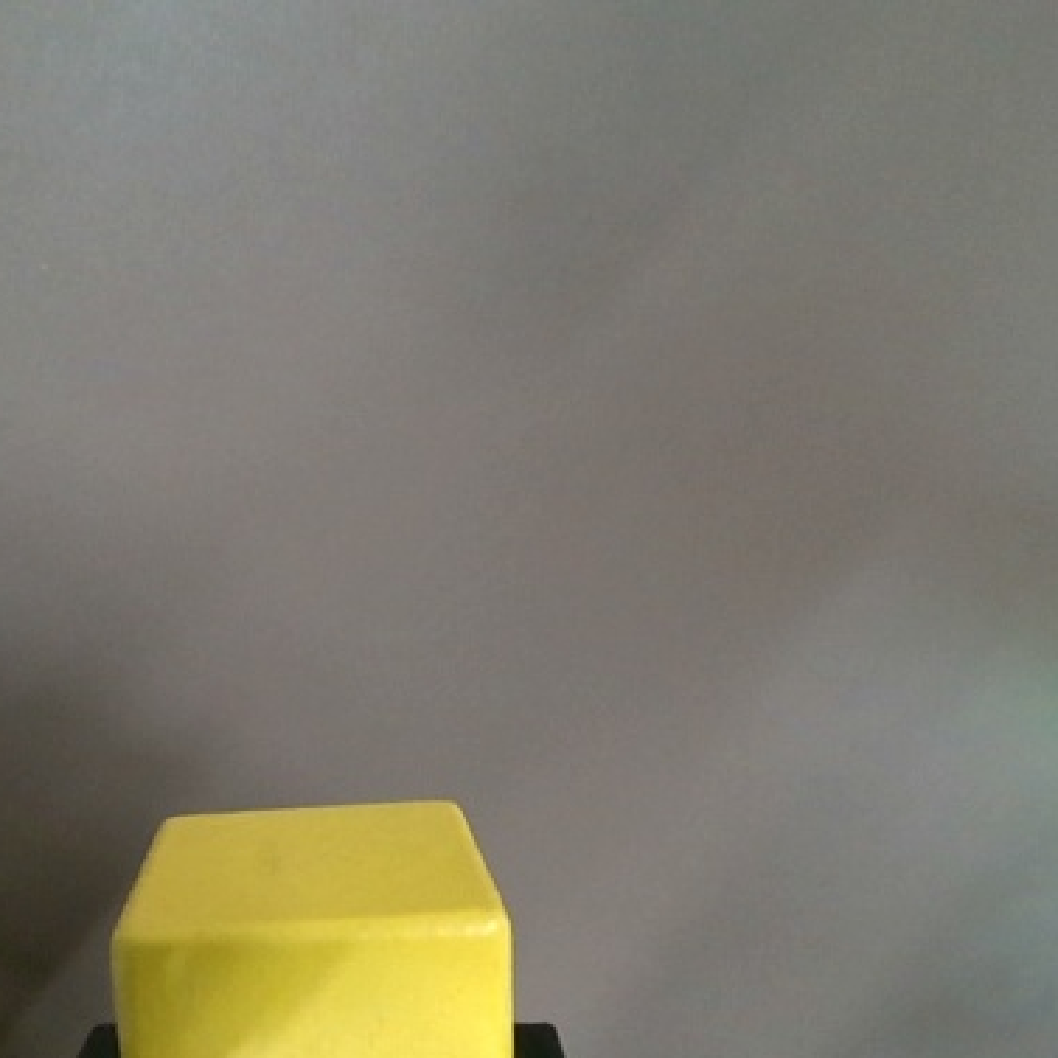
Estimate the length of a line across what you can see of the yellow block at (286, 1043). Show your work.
Real size ≈ 4.8 cm
Edge pixels: (122, 1055), (511, 1027)
Apparent size = sqrt((511 - 122)^2 + (1055 - 1027)^2) = 390 px
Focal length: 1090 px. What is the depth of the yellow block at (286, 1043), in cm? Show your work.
Distance from the camera = focal length * real size / apparent size = 1090 * 4.8 / 390 = 13.4 cm
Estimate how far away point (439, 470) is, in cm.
43.1
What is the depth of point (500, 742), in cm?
48.1
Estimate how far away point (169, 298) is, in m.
0.382
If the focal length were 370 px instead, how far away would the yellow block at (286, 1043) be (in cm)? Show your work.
Distance from the camera = focal length * real size / apparent size = 370 * 4.8 / 390 = 4.6 cm
